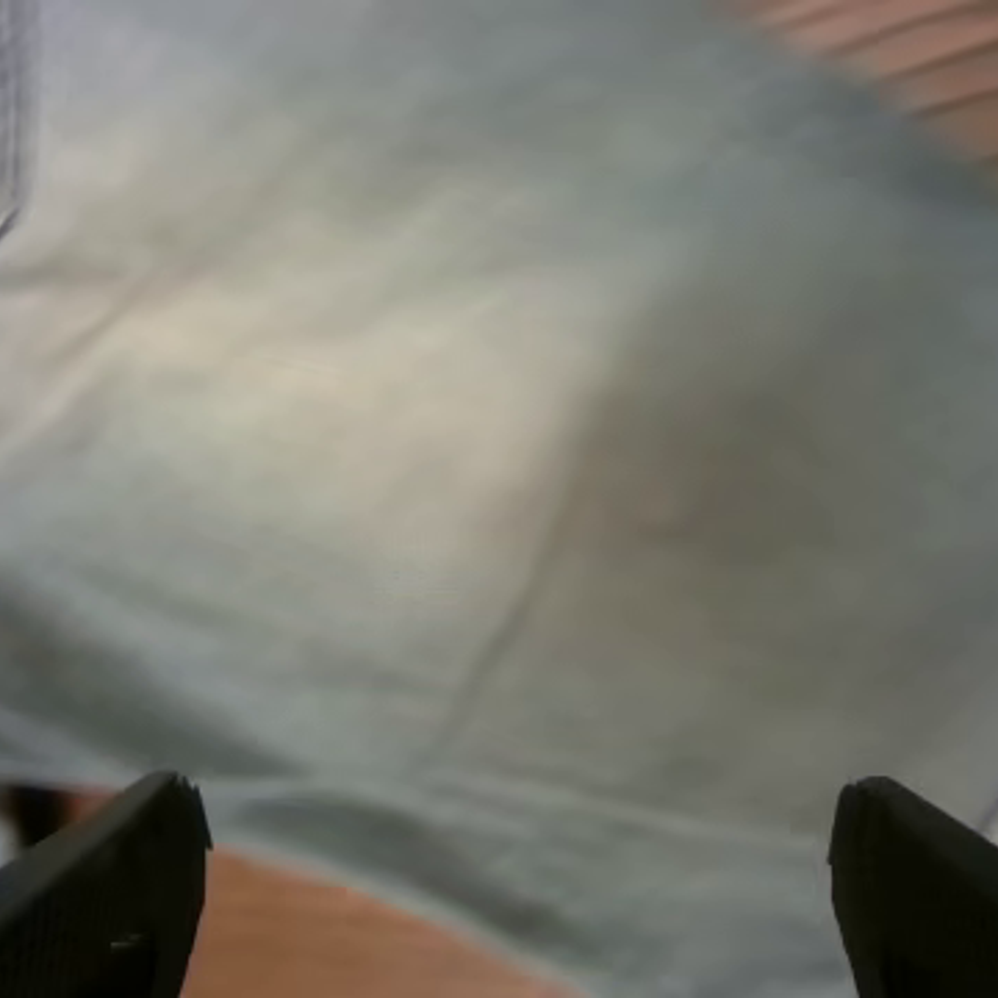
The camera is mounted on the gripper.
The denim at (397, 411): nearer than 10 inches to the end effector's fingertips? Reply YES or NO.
YES.

